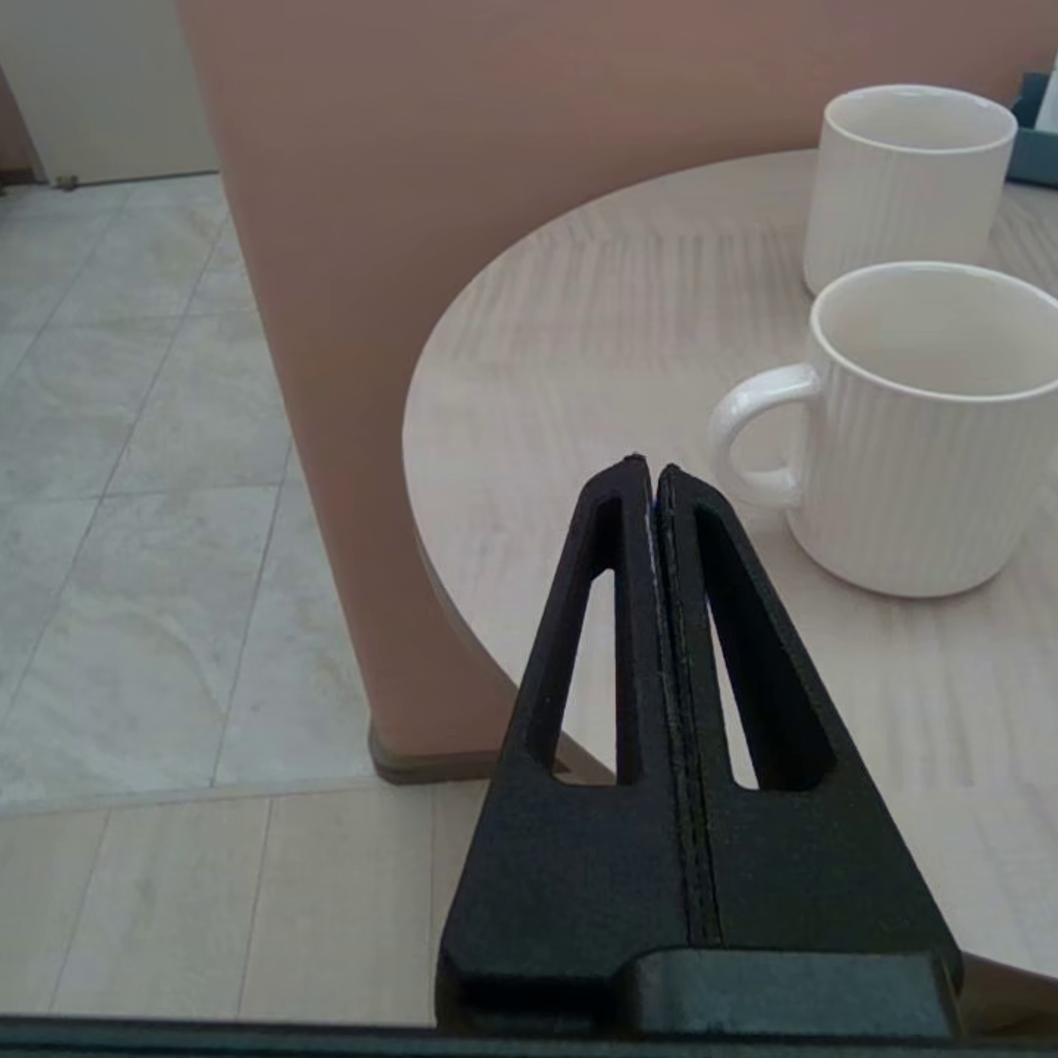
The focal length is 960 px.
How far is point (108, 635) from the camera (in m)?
1.22
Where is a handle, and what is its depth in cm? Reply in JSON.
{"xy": [778, 387], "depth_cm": 32.2}
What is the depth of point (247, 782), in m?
1.08
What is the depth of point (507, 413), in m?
0.44
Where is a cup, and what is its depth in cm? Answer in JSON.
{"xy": [948, 350], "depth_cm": 35.8}
